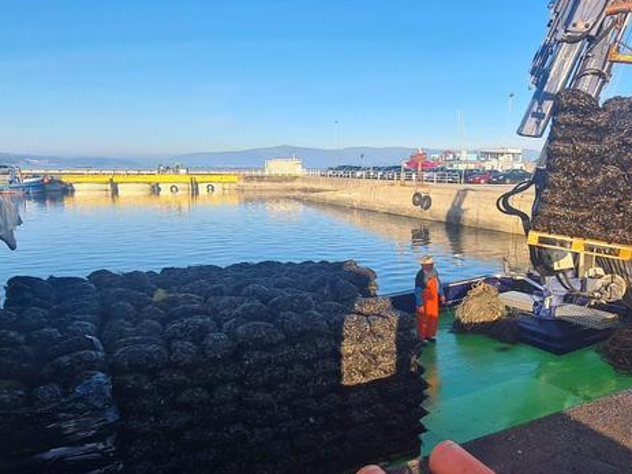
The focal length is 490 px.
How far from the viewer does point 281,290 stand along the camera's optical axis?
6.23 meters

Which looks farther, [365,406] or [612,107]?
[612,107]

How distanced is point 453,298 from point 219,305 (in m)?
6.14

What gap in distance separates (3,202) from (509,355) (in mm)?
7900

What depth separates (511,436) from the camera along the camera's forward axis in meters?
3.61

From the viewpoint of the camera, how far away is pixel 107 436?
12.2 ft

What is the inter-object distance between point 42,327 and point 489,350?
6475 mm

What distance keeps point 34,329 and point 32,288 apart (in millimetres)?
2149

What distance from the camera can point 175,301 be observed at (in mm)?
6096

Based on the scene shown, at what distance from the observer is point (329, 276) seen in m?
7.12

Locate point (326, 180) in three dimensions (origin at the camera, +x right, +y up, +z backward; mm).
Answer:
(1389, 6077, -54468)

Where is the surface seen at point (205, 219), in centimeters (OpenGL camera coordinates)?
(-745, 116, -3460)

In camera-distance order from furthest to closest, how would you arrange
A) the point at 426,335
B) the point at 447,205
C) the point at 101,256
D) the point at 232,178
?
the point at 232,178, the point at 447,205, the point at 101,256, the point at 426,335

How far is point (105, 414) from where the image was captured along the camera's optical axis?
3748mm

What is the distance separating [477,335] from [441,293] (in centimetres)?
156

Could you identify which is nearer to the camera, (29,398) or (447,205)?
(29,398)

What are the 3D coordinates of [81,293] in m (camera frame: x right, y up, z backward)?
(-3.14, -0.77, -6.91)

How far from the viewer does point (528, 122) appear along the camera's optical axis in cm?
838

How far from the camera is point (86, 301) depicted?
20.8 feet

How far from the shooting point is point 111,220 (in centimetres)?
3307

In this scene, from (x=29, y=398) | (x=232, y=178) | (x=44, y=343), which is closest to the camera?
(x=29, y=398)

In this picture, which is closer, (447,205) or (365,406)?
(365,406)

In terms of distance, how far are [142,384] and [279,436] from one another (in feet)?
4.15
